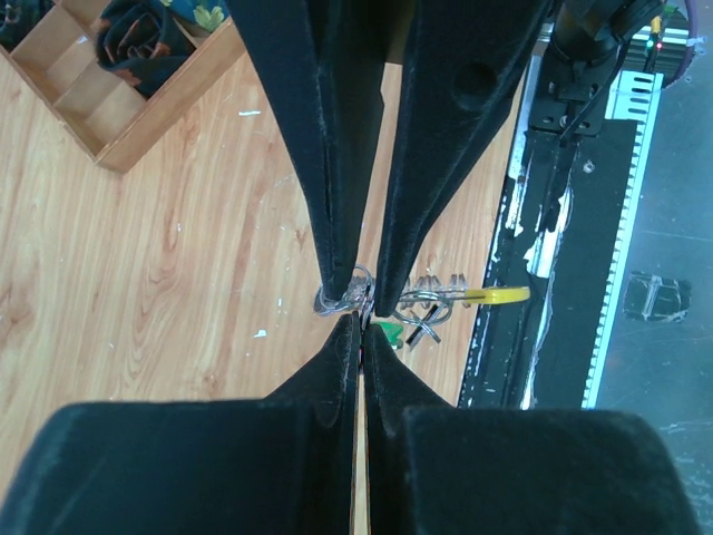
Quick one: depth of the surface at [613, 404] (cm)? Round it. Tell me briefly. About 43 centimeters.
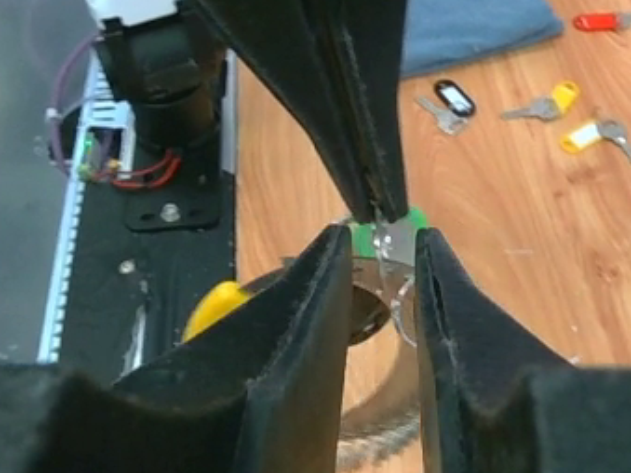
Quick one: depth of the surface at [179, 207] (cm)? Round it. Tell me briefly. About 58 centimeters.
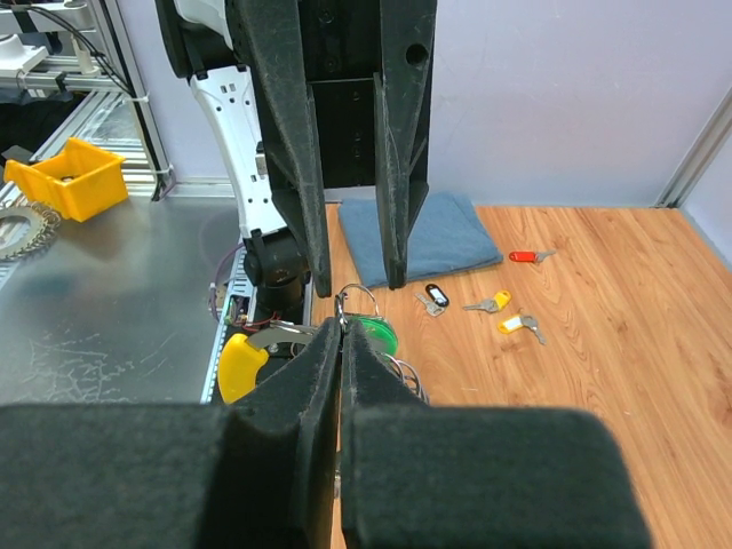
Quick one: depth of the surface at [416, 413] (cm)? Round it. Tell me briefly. About 3 centimeters.
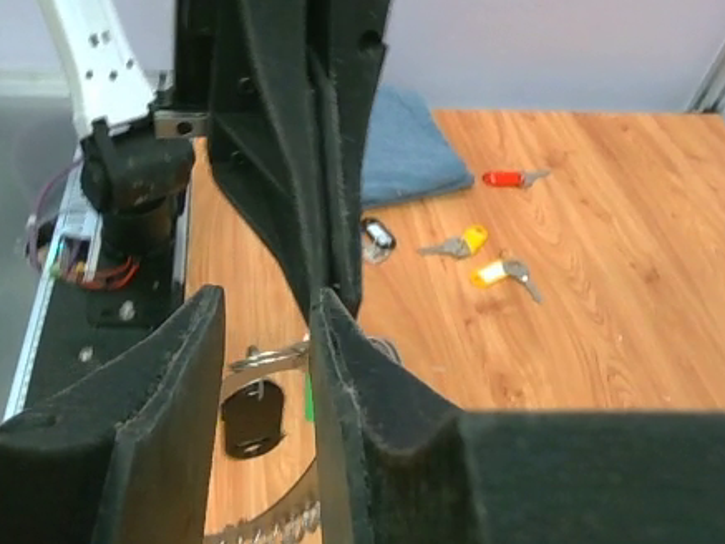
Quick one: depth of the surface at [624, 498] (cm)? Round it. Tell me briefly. About 3 centimeters.
